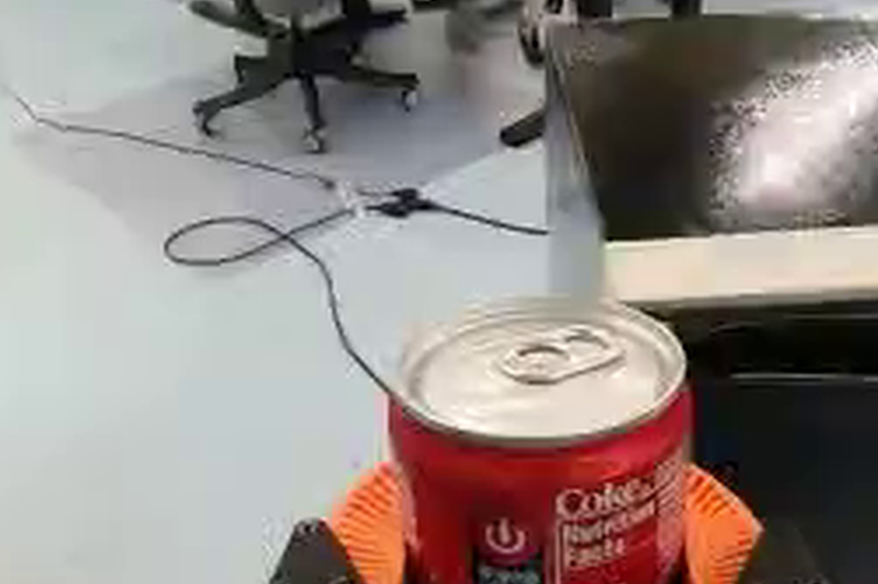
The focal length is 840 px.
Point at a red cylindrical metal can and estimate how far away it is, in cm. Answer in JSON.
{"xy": [540, 417], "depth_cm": 14.7}
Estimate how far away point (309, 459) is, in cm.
137.3
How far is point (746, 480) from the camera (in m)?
0.418
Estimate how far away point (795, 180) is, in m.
0.471
